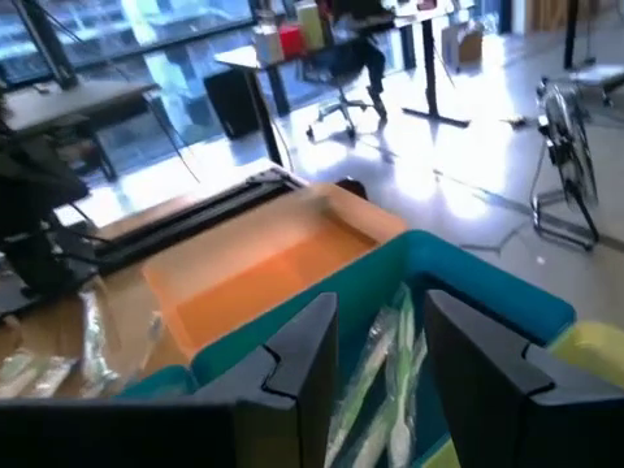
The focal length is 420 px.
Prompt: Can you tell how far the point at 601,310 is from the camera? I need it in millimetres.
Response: approx. 1352 millimetres

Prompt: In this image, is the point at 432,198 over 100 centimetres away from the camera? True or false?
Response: true

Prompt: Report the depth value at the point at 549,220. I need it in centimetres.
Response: approx. 180.7 centimetres

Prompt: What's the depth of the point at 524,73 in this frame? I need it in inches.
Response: approx. 141.6 inches

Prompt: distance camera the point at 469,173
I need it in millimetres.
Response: approx. 2351 millimetres

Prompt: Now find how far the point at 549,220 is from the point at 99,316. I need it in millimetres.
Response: approx. 1849 millimetres

